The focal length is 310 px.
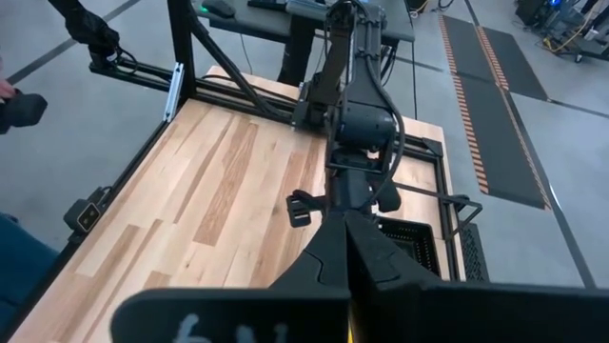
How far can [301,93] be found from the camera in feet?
3.006

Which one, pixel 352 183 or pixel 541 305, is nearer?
pixel 541 305

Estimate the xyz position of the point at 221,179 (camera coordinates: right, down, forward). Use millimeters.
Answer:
(-205, 12, 718)

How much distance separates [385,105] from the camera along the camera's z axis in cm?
37.8

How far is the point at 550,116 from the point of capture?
301.6cm

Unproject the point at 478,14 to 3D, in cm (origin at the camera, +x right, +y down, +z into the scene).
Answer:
(256.3, -241.5, 459.5)

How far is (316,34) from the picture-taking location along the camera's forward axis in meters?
1.108

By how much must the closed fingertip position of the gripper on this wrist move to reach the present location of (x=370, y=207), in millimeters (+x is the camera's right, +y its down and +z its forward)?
(63, 20, 256)

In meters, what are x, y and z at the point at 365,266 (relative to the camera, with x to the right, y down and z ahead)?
(0.014, 0.022, 0.073)

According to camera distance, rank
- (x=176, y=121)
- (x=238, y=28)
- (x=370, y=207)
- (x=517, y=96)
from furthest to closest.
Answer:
(x=517, y=96)
(x=238, y=28)
(x=176, y=121)
(x=370, y=207)

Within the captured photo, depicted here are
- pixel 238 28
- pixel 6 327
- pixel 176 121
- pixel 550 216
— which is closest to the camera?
pixel 6 327

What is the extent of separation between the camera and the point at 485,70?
11.181 feet

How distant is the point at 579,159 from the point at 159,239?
334.0 cm

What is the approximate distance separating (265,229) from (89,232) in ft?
1.105

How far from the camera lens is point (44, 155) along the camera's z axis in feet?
5.498

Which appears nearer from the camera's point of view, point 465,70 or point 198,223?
point 198,223

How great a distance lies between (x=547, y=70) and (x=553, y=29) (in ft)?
3.861

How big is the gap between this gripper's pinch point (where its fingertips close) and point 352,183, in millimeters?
264

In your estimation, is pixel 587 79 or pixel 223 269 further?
pixel 587 79

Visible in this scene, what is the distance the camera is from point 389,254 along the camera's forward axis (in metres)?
0.072

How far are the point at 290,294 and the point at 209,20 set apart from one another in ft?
4.107

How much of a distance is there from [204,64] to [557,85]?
4120mm

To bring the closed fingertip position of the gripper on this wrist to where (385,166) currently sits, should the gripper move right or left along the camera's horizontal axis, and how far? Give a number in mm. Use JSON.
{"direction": "right", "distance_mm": 87}

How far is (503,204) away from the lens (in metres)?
2.106

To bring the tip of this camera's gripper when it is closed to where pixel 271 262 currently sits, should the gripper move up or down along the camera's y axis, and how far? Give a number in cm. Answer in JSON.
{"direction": "down", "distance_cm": 15.7}

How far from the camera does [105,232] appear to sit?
0.589 meters

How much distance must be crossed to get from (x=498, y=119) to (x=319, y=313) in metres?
3.316
